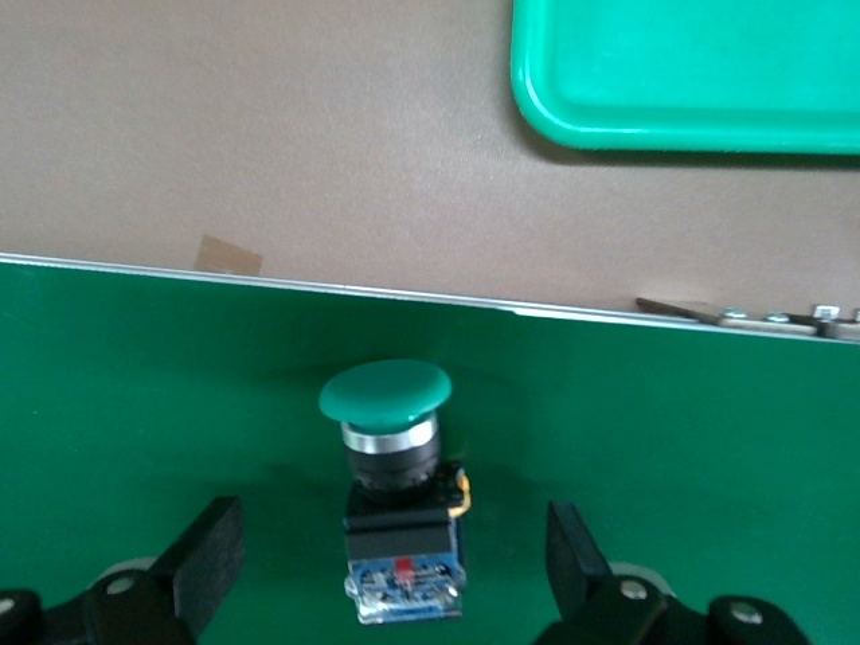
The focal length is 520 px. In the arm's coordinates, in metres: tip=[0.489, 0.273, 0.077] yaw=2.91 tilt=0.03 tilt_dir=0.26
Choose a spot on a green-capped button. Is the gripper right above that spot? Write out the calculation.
Green-capped button: at (387, 458)
Spot straight below the gripper: (399, 514)
Offset right in the image: about -0.002 m
Offset up in the image: about 0.022 m
Image right, in the arm's axes = (cos(yaw), sin(yaw)) = (cos(2.91), sin(2.91)) = (-0.973, 0.230)
Image up, in the arm's axes = (-sin(yaw), cos(yaw)) = (-0.230, -0.973)
Move = offset right * image right + offset up * image up = -0.002 * (-0.973, 0.230) + 0.022 * (-0.230, -0.973) = (-0.003, -0.022) m
Goal = tip + move = (0.489, 0.273) + (-0.003, -0.022) = (0.486, 0.251) m
Length of the move = sqrt((-0.003)^2 + (-0.022)^2) = 0.022 m
Lined up (within 0.02 m)? 0.022 >= 0.02, so no
